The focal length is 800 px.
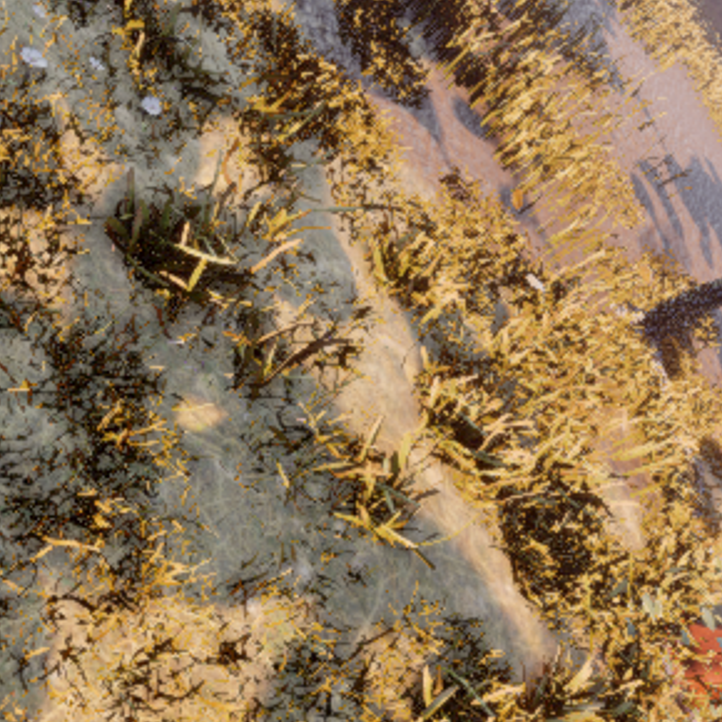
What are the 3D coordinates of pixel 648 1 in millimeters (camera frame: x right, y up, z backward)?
(13497, 16803, -40043)

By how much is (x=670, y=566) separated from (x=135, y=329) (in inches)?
458

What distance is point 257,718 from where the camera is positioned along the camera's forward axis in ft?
21.7

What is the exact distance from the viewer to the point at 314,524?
8.54 meters

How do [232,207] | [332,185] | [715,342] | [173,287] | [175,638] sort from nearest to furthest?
[175,638] → [173,287] → [232,207] → [332,185] → [715,342]

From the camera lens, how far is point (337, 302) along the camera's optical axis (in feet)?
35.0

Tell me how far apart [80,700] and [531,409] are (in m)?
10.2

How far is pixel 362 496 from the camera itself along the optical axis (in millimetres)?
9279

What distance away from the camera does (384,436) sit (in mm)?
10125

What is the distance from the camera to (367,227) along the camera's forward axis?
12.4 meters

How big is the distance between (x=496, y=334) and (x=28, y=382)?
30.6 feet

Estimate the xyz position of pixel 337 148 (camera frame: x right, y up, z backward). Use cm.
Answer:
(-43, 351, -1373)

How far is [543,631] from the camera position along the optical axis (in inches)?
426

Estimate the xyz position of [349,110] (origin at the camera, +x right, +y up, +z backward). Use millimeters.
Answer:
(-235, 4425, -14755)

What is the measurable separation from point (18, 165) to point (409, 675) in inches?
264

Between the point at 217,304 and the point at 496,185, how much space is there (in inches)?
444

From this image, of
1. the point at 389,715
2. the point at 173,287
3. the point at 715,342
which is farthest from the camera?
the point at 715,342

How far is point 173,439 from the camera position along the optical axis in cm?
772

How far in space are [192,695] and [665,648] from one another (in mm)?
10382

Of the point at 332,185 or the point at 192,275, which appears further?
the point at 332,185

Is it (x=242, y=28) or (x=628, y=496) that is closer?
(x=242, y=28)

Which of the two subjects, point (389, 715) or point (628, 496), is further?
point (628, 496)

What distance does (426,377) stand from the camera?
10965mm
